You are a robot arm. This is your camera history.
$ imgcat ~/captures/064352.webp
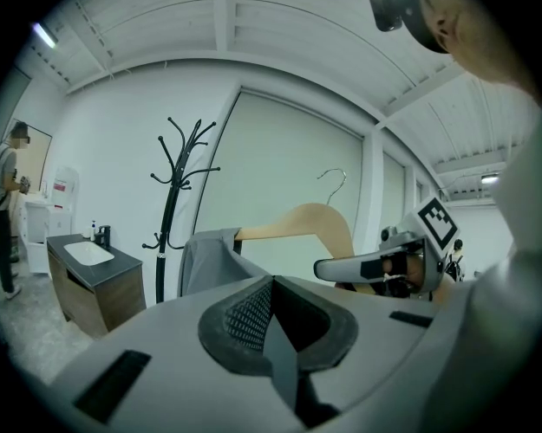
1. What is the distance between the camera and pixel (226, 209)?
about 105.0 cm
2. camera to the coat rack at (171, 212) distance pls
about 58.1 cm
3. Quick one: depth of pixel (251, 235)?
about 19.6 cm
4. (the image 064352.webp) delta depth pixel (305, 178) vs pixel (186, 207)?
about 33.6 cm
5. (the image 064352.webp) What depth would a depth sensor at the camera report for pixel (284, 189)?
about 112.8 cm
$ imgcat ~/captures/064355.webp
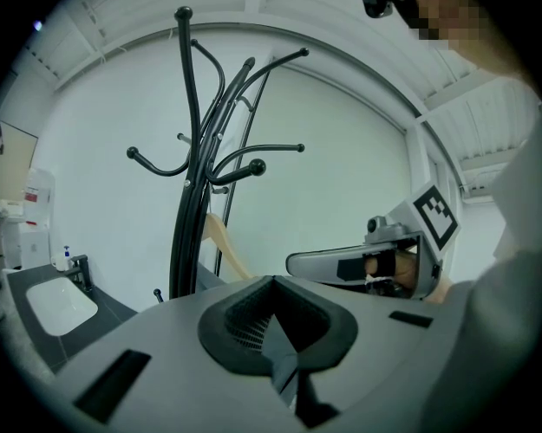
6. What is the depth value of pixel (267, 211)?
about 67.9 cm
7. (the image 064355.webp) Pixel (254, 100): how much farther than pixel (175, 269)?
about 46.0 cm
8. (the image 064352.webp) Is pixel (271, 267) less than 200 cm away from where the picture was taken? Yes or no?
yes
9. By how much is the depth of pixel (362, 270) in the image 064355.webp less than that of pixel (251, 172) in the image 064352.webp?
98.4 cm
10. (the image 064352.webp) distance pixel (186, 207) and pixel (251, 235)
about 85.2 cm
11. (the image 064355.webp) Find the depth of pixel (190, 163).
about 19.0 cm
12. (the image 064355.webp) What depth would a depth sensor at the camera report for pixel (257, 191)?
about 67.3 cm
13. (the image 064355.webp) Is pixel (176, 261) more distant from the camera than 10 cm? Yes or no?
yes
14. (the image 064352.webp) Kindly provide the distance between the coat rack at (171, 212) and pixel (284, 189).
about 86.6 cm
